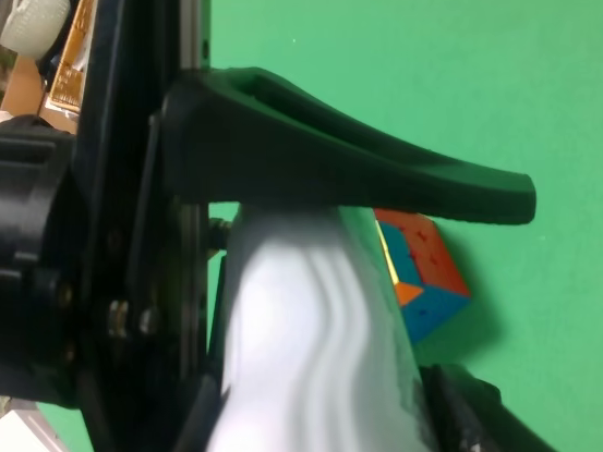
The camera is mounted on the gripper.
Depth reading at point column 341, row 290? Answer: It's roughly 11 cm from the lens.
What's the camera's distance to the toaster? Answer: I can't find the toaster in this picture.
Camera distance of the cube? Answer: It's about 32 cm away.
What is the distance between the camera and point column 91, row 368? Answer: The depth is 12 cm.
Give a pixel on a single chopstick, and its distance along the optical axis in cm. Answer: This image doesn't seem to have a single chopstick in it.
